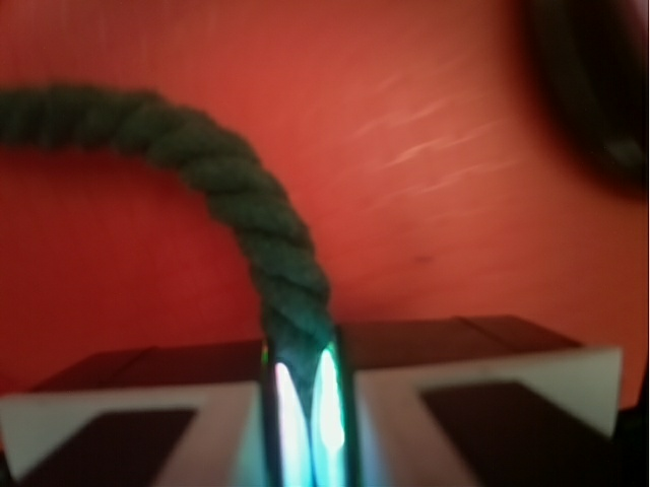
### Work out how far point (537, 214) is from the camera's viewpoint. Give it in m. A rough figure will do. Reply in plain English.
Maybe 0.07 m.

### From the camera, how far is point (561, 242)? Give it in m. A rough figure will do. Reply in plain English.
0.08 m.

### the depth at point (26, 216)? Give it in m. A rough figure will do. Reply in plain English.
Point (26, 216) sits about 0.07 m away.

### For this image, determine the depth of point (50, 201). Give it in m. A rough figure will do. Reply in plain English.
It's roughly 0.07 m from the lens.

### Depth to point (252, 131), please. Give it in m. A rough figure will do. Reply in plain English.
Around 0.07 m.

